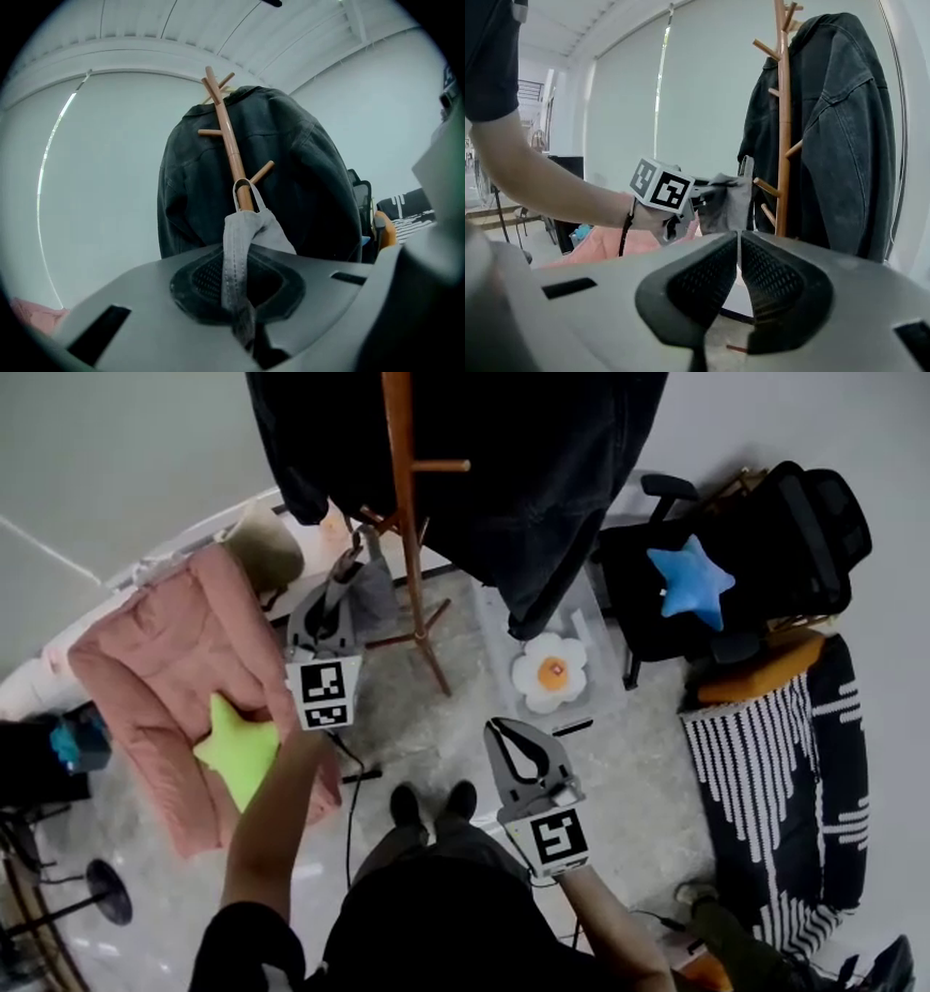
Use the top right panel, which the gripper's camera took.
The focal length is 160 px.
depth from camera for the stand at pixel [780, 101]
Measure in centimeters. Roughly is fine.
36 centimeters.
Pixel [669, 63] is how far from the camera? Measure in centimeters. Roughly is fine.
125 centimeters.
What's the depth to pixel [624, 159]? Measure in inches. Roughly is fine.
71 inches.
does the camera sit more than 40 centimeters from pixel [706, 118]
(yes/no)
Yes.
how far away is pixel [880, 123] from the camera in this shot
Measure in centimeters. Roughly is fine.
12 centimeters.
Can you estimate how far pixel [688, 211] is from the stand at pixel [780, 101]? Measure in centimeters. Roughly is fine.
37 centimeters.
